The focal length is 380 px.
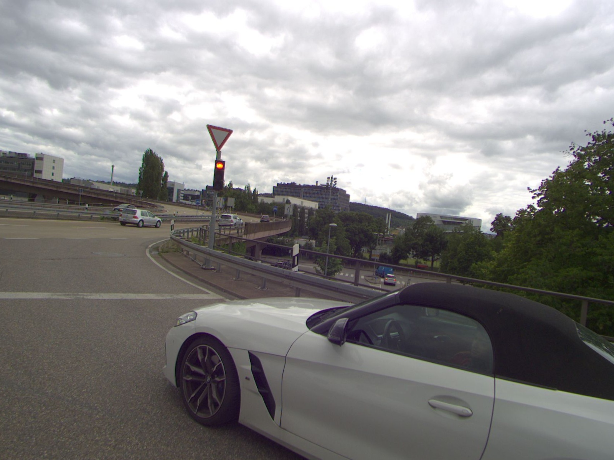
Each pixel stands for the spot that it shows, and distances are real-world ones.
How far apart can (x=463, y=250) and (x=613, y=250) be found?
4250 cm

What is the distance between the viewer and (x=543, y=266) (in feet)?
58.0

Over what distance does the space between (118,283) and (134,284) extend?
34 cm

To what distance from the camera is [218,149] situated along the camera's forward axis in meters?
12.0

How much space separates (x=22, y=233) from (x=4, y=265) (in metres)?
10.1

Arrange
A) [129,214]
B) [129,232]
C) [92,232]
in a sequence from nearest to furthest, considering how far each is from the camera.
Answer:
1. [92,232]
2. [129,232]
3. [129,214]

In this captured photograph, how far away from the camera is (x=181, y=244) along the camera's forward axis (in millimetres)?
14283

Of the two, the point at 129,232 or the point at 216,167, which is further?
the point at 129,232

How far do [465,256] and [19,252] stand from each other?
49891 millimetres

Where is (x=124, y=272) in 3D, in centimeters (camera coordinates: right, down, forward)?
(-467, 106, 985)

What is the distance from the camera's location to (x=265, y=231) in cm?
4277

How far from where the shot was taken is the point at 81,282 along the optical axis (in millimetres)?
7916

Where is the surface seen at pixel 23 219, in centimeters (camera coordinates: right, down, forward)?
(-1878, -66, 2577)

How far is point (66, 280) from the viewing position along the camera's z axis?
7.86 m

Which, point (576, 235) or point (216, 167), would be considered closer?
point (216, 167)

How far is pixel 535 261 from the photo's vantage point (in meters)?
19.4

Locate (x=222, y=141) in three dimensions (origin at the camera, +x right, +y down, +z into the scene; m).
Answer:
(-2.65, -2.68, 12.08)

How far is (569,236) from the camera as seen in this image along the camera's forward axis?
13.7 metres

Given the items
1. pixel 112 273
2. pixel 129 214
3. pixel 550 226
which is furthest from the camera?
pixel 129 214

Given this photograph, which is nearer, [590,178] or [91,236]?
[590,178]

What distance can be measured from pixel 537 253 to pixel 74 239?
23.7 meters

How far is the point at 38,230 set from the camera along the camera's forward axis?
65.3 feet

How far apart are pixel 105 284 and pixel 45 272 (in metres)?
1.64
